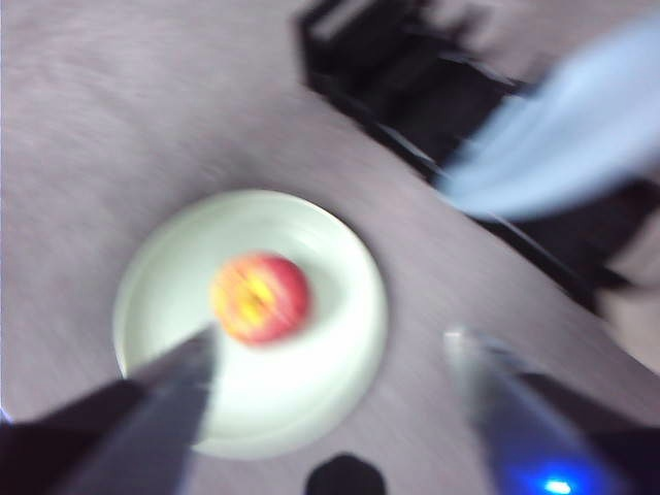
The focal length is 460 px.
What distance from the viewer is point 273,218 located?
15.80 inches

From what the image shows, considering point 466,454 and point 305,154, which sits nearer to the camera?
point 466,454

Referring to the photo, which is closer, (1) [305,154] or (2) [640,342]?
(2) [640,342]

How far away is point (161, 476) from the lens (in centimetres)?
9.5

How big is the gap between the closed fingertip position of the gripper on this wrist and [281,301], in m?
0.198

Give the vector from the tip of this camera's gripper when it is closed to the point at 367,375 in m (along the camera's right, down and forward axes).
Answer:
(0.023, 0.074, 0.225)

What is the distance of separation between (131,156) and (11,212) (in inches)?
4.46

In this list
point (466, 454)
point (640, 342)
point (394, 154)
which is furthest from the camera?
point (394, 154)

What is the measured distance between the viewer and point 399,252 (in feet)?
1.272

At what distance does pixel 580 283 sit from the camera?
0.356 meters

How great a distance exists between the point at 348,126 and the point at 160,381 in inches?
14.16

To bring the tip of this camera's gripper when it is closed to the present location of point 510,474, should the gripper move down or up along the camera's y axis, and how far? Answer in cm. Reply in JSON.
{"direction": "down", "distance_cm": 2.3}

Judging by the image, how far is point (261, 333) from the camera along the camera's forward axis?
1.072 ft

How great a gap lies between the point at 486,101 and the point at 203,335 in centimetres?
35.4

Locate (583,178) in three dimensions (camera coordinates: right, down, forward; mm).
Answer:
(128, -35, 244)

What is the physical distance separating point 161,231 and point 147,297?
6.1cm

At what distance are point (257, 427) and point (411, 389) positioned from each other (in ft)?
0.387

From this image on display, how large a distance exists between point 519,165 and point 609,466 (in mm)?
232

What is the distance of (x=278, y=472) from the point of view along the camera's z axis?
343 millimetres

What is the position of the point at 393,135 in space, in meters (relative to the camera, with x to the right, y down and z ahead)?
(0.047, -0.095, 0.399)

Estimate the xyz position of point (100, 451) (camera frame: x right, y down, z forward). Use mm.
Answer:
(-38, 33, 74)

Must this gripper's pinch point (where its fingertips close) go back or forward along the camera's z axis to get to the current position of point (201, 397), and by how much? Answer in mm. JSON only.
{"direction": "back", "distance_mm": 20}

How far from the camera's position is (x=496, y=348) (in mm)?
115

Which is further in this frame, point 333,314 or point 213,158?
point 213,158

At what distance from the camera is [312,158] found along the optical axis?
41.7 centimetres

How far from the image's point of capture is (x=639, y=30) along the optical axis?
25.9cm

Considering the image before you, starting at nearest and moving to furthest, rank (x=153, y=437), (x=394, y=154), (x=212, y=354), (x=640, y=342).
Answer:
(x=153, y=437), (x=212, y=354), (x=640, y=342), (x=394, y=154)
